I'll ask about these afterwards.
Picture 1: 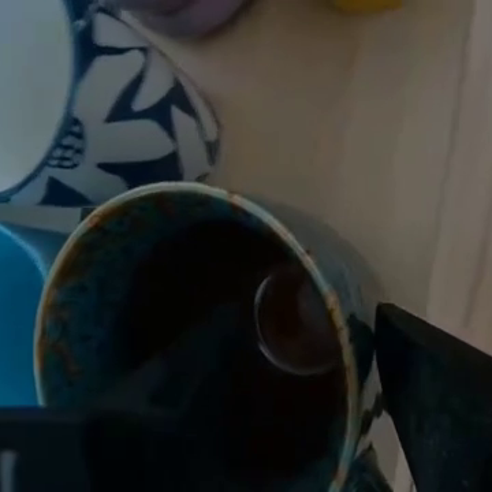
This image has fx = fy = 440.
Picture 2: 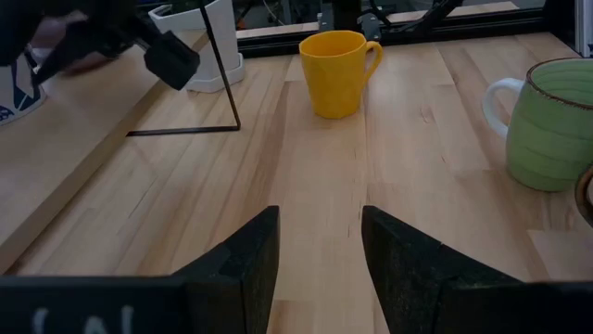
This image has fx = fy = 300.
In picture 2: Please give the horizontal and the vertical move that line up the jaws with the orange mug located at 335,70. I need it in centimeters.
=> right 3.6 cm and up 4.4 cm
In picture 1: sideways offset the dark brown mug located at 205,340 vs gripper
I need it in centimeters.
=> left 2.3 cm
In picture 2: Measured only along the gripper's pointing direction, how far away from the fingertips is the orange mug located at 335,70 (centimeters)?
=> about 30.1 cm
